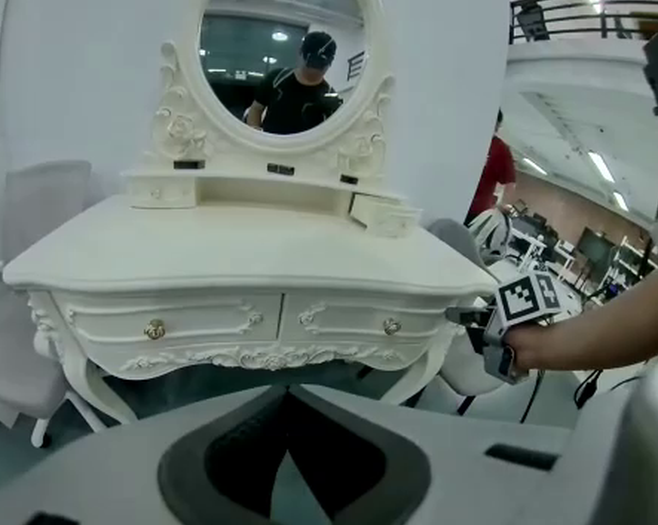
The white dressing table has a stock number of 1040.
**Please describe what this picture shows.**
A white, ornately carved dressing table with a mirror stands against a pale wall, while a hand at the right holds a device bearing black-and-white square markers.

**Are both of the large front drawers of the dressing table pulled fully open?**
No, they are closed.

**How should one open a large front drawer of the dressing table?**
Grip its knob and pull gently outward.

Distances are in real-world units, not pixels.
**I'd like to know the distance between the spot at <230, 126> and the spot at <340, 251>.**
About 43.2 centimeters, straight-line.

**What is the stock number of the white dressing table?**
The stock number of the white dressing table is 1040.

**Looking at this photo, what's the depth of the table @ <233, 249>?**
33.9 centimeters or so.

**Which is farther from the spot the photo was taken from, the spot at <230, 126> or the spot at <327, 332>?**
The spot at <230, 126> is deeper.

